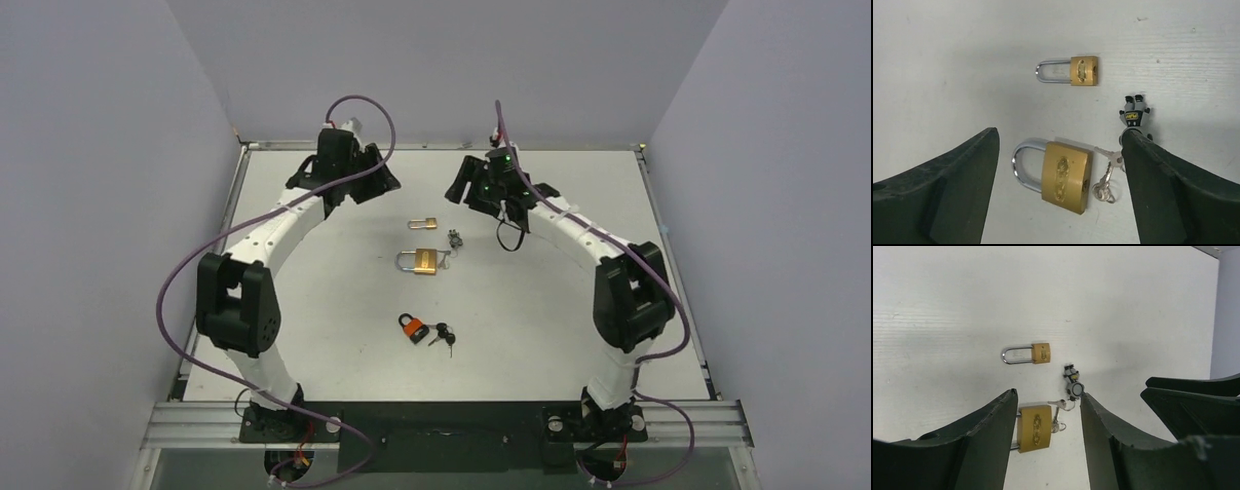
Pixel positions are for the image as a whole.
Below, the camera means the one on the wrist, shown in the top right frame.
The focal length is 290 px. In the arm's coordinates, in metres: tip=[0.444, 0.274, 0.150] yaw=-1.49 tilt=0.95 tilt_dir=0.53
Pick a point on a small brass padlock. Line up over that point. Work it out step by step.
Small brass padlock: pixel (1072, 70)
Where the gripper would land: (1138, 113)
Offset right in the picture: about -0.069 m
Offset up in the picture: about 0.040 m
Picture right, in the arm's axes = (cos(yaw), sin(yaw)) = (cos(-1.49), sin(-1.49)) = (0.081, -0.997)
Picture up, in the arm's axes = (-sin(yaw), cos(yaw)) = (0.997, 0.081)
Move = offset right * picture right + offset up * picture up = -0.069 * (0.081, -0.997) + 0.040 * (0.997, 0.081) = (0.034, 0.072) m
Goal = tip + move = (0.444, 0.274) + (0.034, 0.072) = (0.478, 0.346) m
Distance to move = sqrt(0.034^2 + 0.072^2) = 0.080 m
Lined up before the move (within 0.02 m)? 0.080 >= 0.02, so no
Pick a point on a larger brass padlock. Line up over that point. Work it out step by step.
Larger brass padlock: pixel (1059, 173)
Where the gripper would land: (1138, 113)
Offset right in the picture: about -0.084 m
Offset up in the picture: about -0.067 m
Picture right, in the arm's axes = (cos(yaw), sin(yaw)) = (cos(-1.49), sin(-1.49)) = (0.081, -0.997)
Picture up, in the arm's axes = (-sin(yaw), cos(yaw)) = (0.997, 0.081)
Move = offset right * picture right + offset up * picture up = -0.084 * (0.081, -0.997) + (-0.067) * (0.997, 0.081) = (-0.074, 0.078) m
Goal = tip + move = (0.444, 0.274) + (-0.074, 0.078) = (0.370, 0.352) m
Distance to move = sqrt((-0.074)^2 + 0.078^2) = 0.108 m
Lined up before the move (within 0.02 m)? 0.108 >= 0.02, so no
